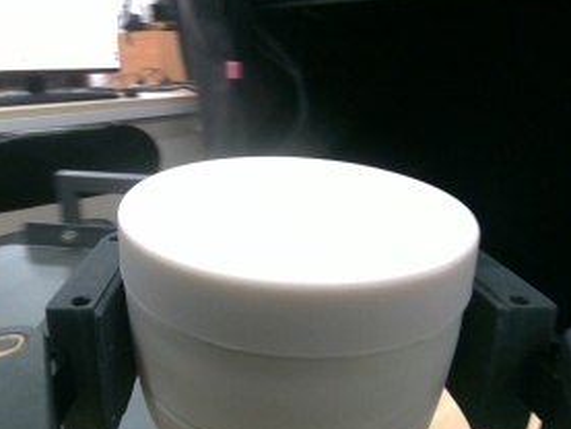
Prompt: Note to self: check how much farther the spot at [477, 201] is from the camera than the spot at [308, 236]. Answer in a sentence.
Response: The camera's distance to the spot at [477, 201] is greater than its distance to the spot at [308, 236] by 112.1 centimetres.

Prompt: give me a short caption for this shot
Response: a robot gripper closes in on a white container near a desk.

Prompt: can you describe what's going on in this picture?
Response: a dark gripper has its two jaws on either side of a round white container with a smooth, bright top. behind it there's a desk with a lit screen on the left, and the right side of the background is mostly black.

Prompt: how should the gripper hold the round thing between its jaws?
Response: gently and evenly from both sides

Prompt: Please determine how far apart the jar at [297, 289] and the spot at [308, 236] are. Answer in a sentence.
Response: The distance from the jar at [297, 289] to the spot at [308, 236] is 1.4 centimetres.

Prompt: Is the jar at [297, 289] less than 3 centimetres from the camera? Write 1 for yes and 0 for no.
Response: 0

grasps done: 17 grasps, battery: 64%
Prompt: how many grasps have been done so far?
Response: 17 grasps

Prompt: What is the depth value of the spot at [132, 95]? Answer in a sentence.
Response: In camera coordinates, the spot at [132, 95] has a depth of 156.5 centimetres.

